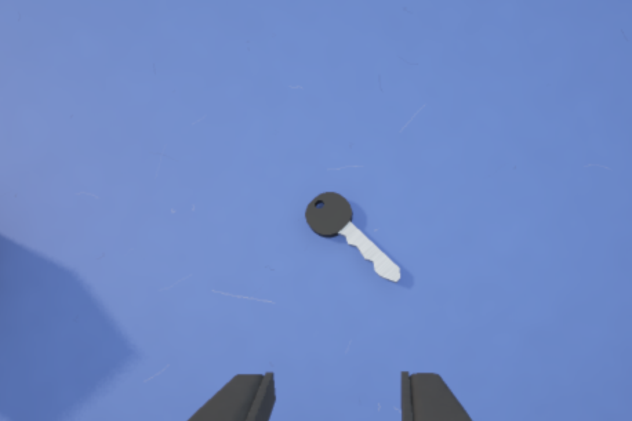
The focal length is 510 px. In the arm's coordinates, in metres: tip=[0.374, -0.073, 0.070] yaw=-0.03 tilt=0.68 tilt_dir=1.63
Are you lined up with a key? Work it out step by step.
Key: pixel (342, 225)
Spot straight below the gripper: (376, 411)
Error right in the image: about -0.013 m
Error up in the image: about 0.073 m
Image right, in the arm's axes = (cos(yaw), sin(yaw)) = (cos(-0.03), sin(-0.03)) = (1.000, -0.030)
Image up, in the arm's axes = (-sin(yaw), cos(yaw)) = (0.030, 1.000)
Move = error right * image right + error up * image up = -0.013 * (1.000, -0.030) + 0.073 * (0.030, 1.000) = (-0.011, 0.073) m
Goal = tip + move = (0.374, -0.073) + (-0.011, 0.073) = (0.363, 0.000) m
Distance to move = sqrt((-0.011)^2 + 0.073^2) = 0.074 m
Lined up (within 0.02 m)? 0.074 >= 0.02, so no
